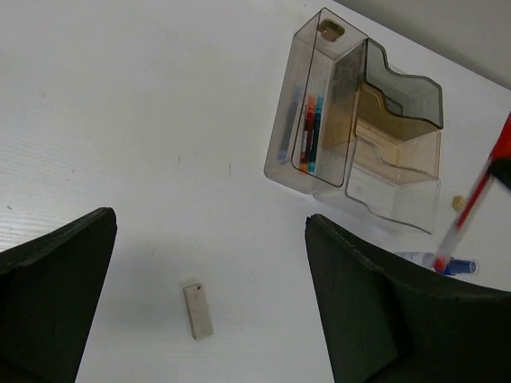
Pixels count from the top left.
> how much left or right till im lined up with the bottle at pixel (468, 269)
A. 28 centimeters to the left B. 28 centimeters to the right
B. 28 centimeters to the right
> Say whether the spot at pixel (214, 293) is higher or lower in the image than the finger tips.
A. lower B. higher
A. lower
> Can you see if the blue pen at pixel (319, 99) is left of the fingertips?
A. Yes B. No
B. No
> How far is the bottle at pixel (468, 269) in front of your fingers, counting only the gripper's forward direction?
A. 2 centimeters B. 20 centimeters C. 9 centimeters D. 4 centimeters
C. 9 centimeters
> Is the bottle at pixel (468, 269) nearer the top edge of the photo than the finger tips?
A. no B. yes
A. no
